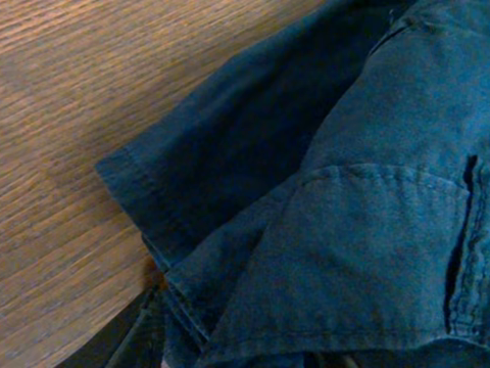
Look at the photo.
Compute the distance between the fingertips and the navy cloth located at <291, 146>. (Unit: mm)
70 mm

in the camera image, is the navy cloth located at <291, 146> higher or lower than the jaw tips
higher

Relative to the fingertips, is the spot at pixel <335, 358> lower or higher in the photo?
lower

